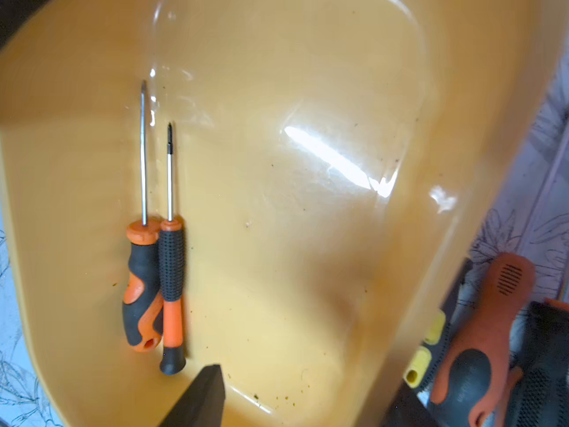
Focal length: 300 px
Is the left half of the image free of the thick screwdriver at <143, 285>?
No
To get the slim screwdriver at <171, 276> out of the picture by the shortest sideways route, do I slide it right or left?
Left
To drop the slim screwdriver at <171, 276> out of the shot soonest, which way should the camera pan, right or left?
Right
